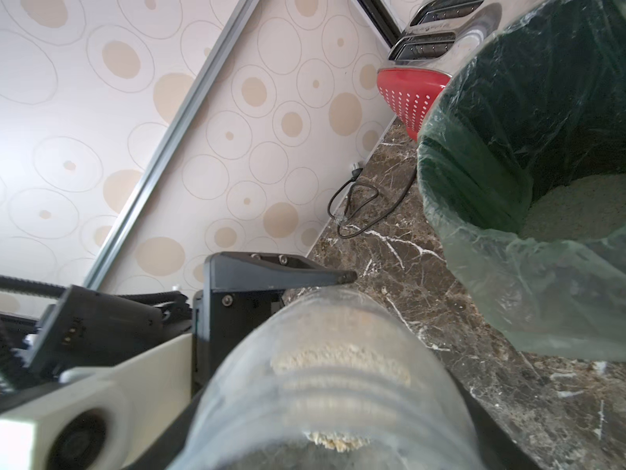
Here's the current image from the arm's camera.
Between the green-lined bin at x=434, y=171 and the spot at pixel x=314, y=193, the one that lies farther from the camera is the spot at pixel x=314, y=193.
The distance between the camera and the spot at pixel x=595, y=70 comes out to 8.1 inches.
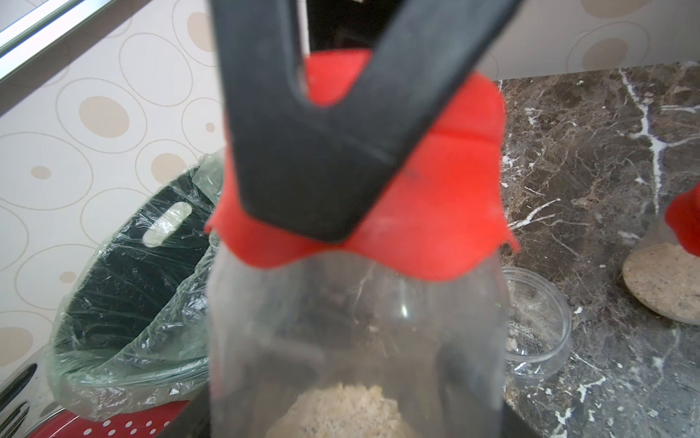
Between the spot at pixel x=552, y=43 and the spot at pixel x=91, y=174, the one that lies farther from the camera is the spot at pixel x=552, y=43.
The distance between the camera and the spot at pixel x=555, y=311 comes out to 10.6 inches.
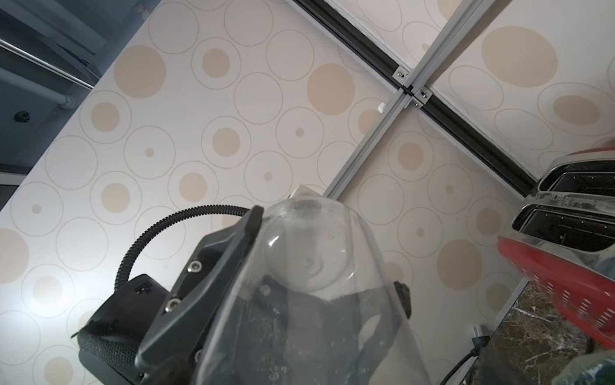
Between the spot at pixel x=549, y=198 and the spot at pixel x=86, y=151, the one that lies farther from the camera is the spot at pixel x=86, y=151.
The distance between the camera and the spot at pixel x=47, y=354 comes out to 25.0 inches.
